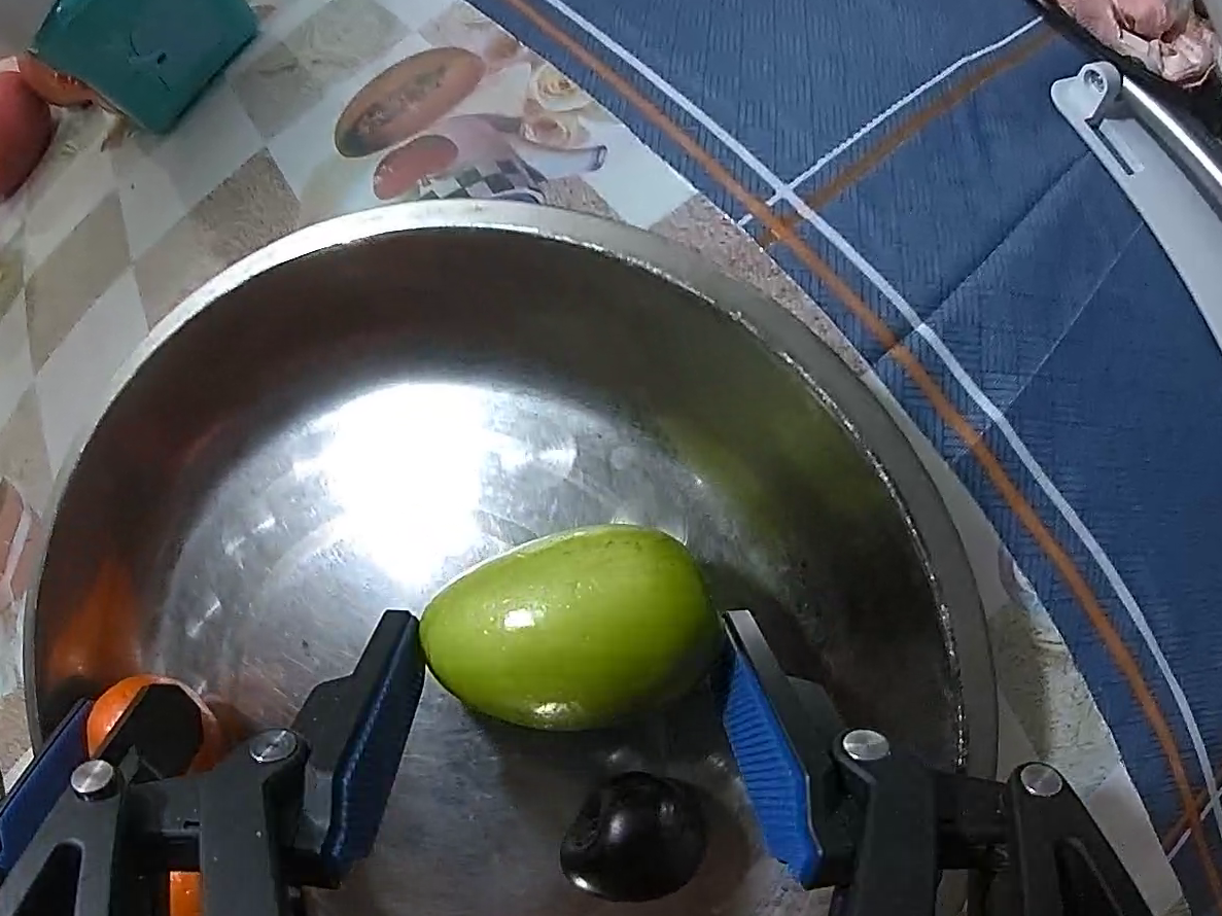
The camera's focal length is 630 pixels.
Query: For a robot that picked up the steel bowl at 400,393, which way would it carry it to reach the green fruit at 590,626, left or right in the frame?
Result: right
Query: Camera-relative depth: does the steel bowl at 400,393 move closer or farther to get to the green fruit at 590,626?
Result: closer
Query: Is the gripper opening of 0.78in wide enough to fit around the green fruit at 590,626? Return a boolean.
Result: false
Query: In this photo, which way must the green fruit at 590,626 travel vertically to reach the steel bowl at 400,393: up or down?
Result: up
